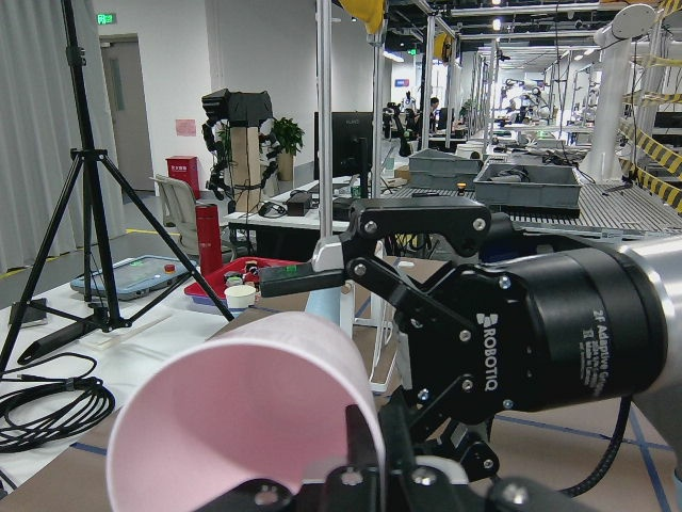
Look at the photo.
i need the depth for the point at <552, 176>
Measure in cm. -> The depth is 235.4 centimeters.
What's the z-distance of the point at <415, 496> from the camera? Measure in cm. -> Roughly 10.6 centimeters from the viewpoint.
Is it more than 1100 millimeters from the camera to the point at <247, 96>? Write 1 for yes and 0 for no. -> 1
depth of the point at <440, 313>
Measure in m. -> Its depth is about 0.218 meters.
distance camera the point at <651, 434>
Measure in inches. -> About 26.7 inches from the camera.
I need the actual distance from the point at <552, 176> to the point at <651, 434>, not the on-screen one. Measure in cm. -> Around 187.9 centimeters, point to point.
